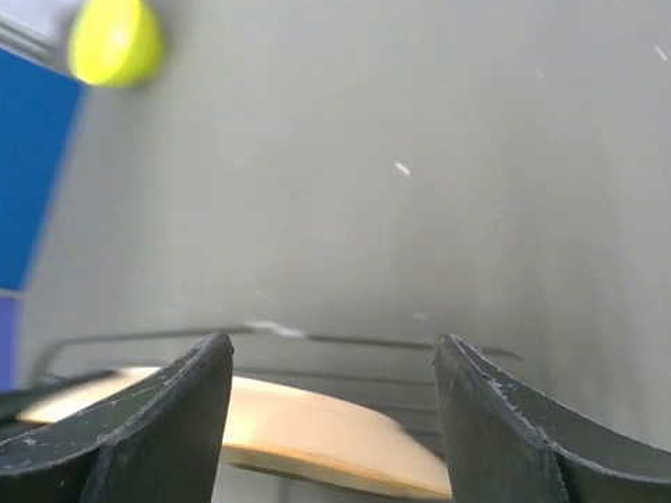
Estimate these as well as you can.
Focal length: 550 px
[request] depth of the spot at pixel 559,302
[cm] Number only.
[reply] 30.9
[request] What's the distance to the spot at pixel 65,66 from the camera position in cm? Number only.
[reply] 80.8
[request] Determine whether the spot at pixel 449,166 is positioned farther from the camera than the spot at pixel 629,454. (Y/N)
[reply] Y
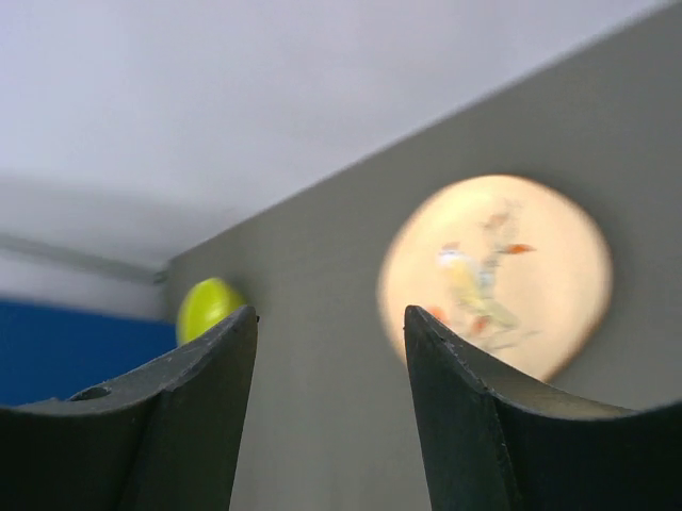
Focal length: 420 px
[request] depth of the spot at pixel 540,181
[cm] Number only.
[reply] 38.4
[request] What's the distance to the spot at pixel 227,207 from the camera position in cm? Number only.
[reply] 65.5
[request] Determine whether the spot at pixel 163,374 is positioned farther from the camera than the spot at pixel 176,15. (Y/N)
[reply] N
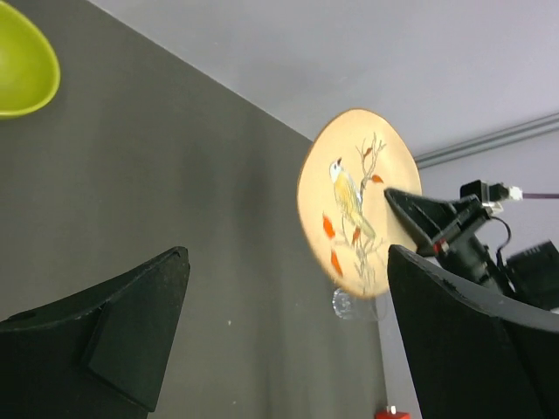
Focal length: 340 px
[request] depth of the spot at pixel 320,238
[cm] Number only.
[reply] 32.5
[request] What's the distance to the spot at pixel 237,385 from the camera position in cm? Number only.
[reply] 48.1
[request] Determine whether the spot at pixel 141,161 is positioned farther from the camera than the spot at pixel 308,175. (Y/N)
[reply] Y
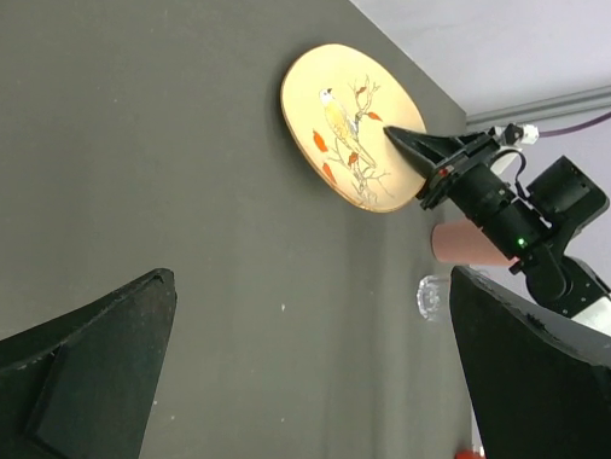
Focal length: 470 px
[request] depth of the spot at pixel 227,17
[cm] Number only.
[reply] 43.4
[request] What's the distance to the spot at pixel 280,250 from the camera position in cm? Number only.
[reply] 47.2
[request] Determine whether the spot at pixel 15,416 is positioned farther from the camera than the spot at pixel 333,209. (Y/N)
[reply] N
